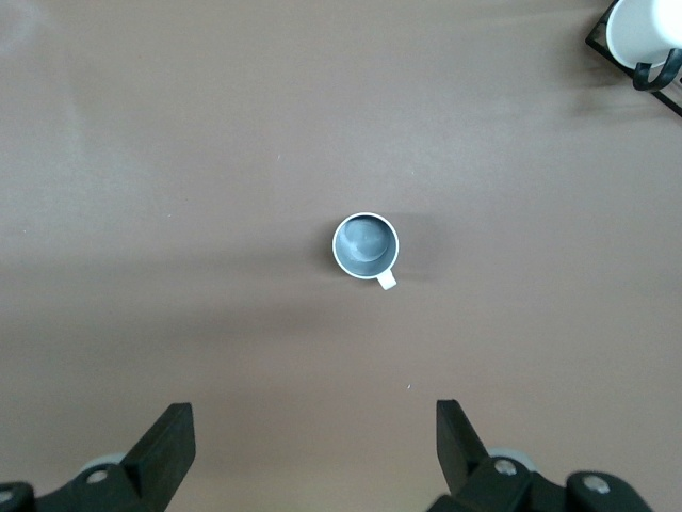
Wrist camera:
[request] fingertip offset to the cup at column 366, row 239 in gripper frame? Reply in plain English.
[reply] To get to the cup at column 366, row 239: 47mm right, 35mm up and 441mm forward.
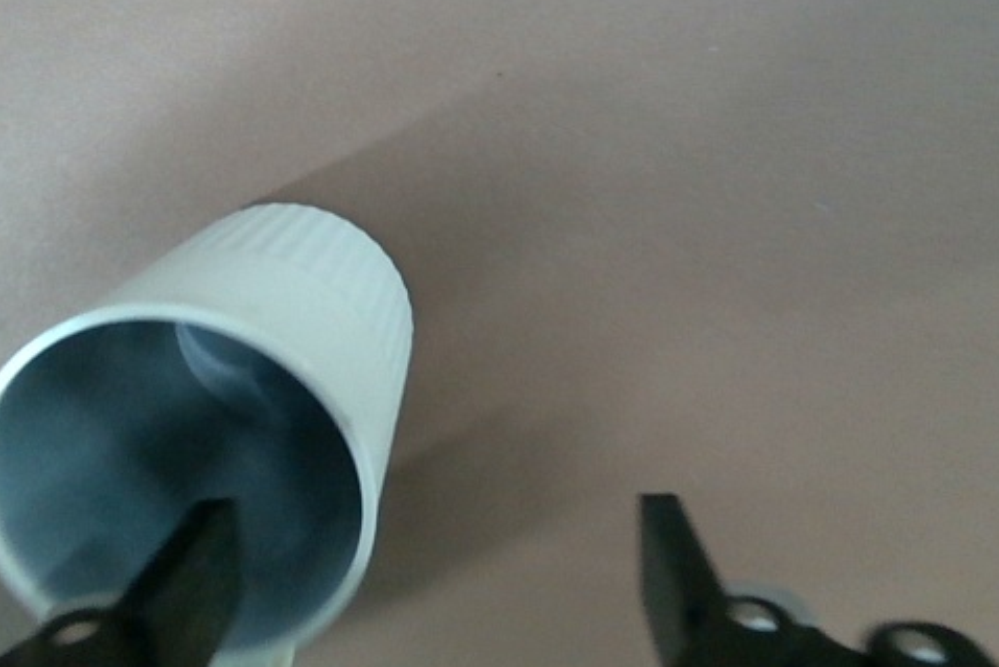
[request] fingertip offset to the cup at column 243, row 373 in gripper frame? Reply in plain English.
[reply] To get to the cup at column 243, row 373: 57mm left, 13mm up and 59mm forward.
